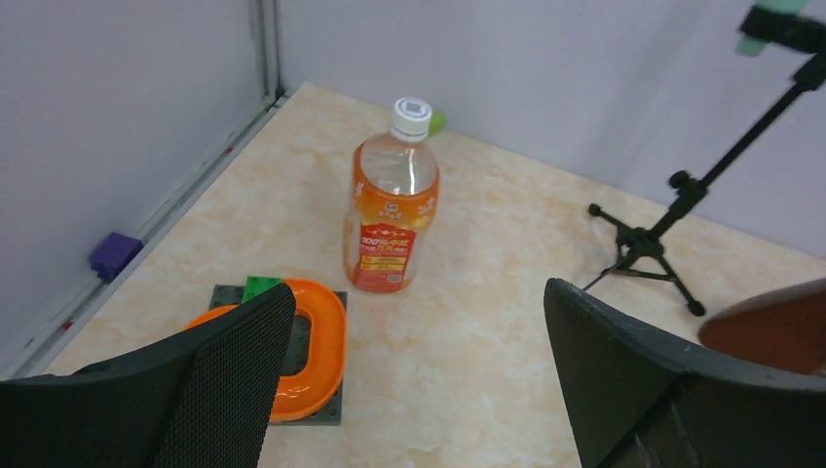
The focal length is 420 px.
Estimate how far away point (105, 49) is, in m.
0.369
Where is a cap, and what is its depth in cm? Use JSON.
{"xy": [410, 119], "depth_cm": 30.9}
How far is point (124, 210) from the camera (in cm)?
45.3
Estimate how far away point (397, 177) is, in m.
0.336
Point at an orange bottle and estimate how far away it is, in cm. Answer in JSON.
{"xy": [391, 219], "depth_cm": 34.2}
